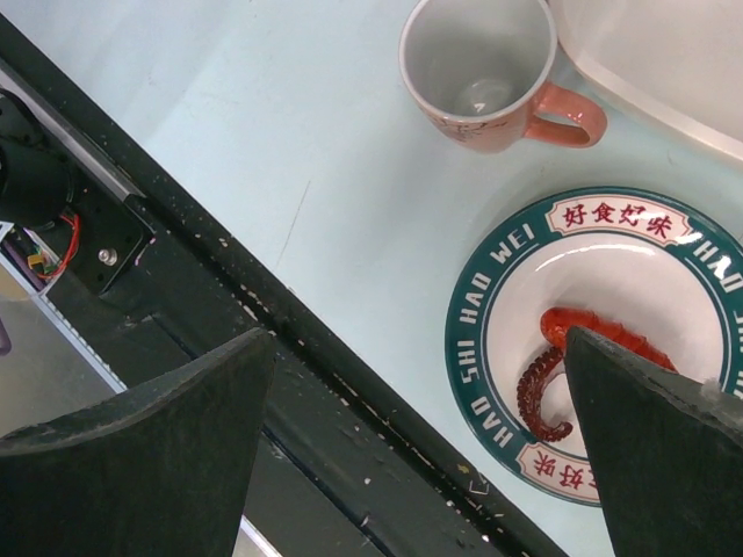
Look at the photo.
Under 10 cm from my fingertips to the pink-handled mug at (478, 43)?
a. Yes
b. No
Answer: b
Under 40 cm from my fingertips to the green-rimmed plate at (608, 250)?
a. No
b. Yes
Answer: b
